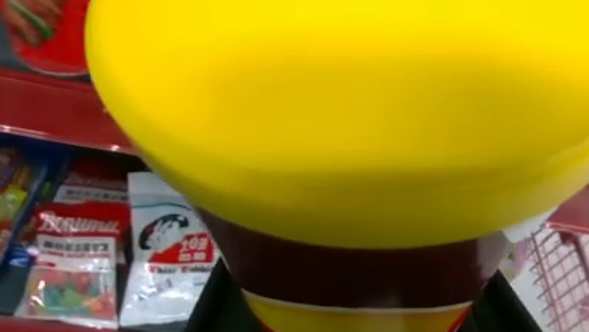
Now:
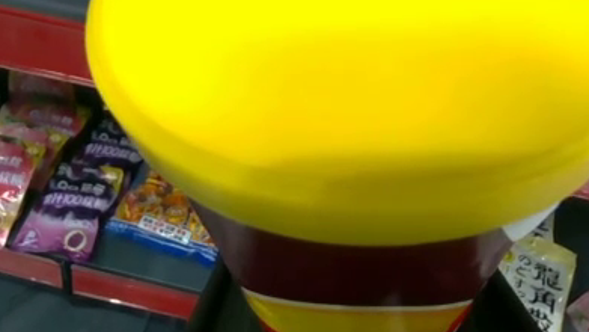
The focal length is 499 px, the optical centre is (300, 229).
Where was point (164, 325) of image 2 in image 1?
out of view
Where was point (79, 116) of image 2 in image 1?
out of view
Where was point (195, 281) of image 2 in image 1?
out of view
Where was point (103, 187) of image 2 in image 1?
out of view
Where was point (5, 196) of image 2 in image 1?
out of view
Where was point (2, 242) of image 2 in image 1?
out of view
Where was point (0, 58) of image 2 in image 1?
out of view
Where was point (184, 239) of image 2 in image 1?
out of view
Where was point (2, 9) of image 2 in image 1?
out of view
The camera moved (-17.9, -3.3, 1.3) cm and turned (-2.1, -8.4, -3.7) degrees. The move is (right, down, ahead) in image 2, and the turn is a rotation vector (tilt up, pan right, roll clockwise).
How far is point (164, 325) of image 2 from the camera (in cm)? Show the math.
Same point in image 1: out of view, so can't triangulate
Depth by eye: about 103.9 cm
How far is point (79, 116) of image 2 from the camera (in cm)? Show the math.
Same point in image 1: out of view, so can't triangulate
Depth by eye: about 79.4 cm
